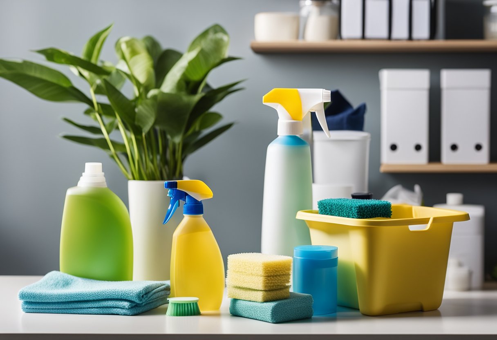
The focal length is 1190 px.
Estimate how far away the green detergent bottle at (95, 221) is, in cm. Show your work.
Endpoints: (94, 162), (94, 279)
Actual span ≈ 20.0 cm
Span in pixels = 279 - 162 = 117 px
Distance from the camera = focal length · actual span / span in pixels = 1190 · 20.0 / 117 = 203.4 cm
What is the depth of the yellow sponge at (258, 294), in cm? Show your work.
Endpoints: (227, 294), (290, 294)
Actual span ≈ 9.9 cm
Span in pixels = 290 - 227 = 63 px
Distance from the camera = focal length · actual span / span in pixels = 1190 · 9.9 / 63 = 187.0 cm
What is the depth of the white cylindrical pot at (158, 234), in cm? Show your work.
Endpoints: (154, 180), (158, 280)
Actual span ≈ 18.3 cm
Span in pixels = √((158 - 154)² + (280 - 180)²) = 100 px
Distance from the camera = focal length · actual span / span in pixels = 1190 · 18.3 / 100 = 217.8 cm
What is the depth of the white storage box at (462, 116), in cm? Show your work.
Endpoints: (465, 69), (465, 164)
Actual span ≈ 23.1 cm
Span in pixels = 164 - 69 = 95 px
Distance from the camera = focal length · actual span / span in pixels = 1190 · 23.1 / 95 = 289.4 cm
